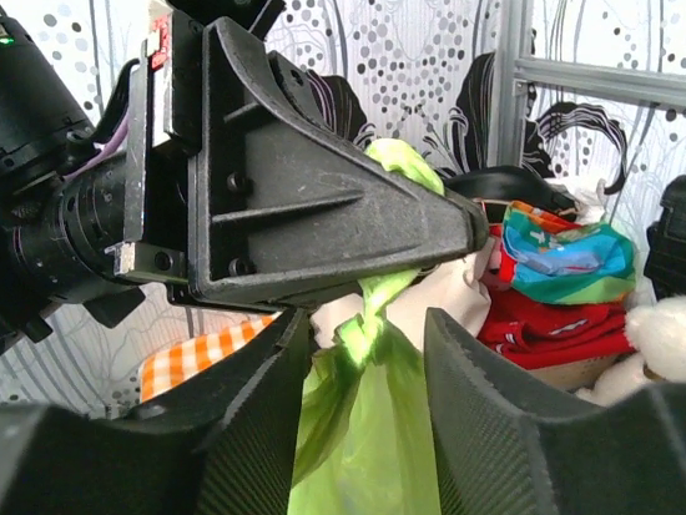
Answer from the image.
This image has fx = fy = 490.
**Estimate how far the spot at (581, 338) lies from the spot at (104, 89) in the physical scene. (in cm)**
68.3

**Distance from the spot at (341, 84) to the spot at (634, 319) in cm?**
51.8

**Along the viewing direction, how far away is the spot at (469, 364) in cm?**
9.4

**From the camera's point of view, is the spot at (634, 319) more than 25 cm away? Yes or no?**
yes

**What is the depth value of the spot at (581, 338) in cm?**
61.4

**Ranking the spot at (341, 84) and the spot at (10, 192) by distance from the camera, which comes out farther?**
spot at (341, 84)

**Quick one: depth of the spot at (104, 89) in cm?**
60.7

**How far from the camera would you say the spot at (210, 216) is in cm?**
16.2

